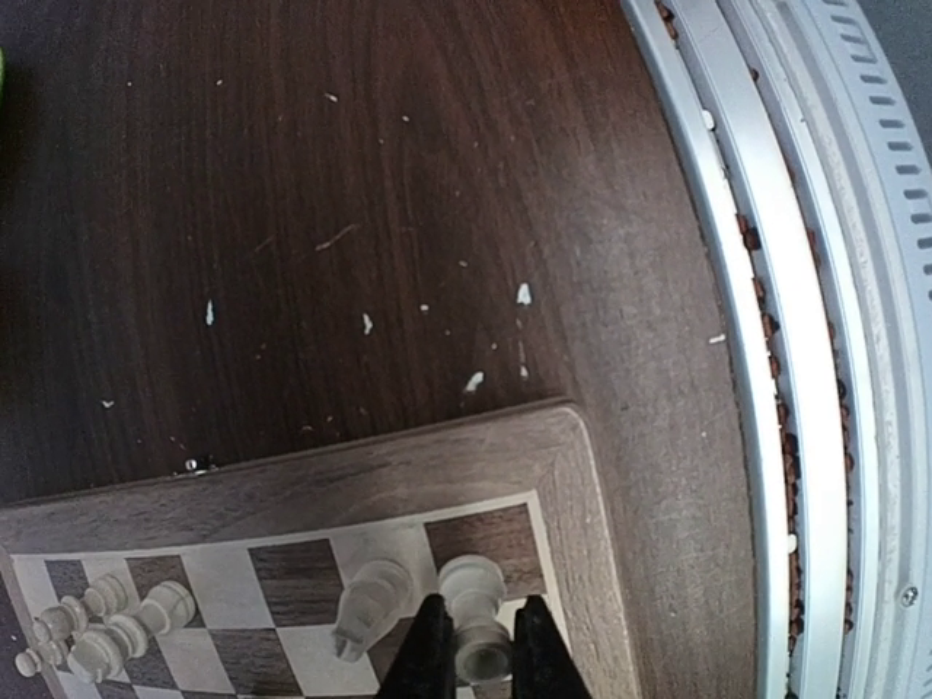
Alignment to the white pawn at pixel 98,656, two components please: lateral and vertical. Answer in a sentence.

Correction is 0.111 meters left and 0.029 meters down.

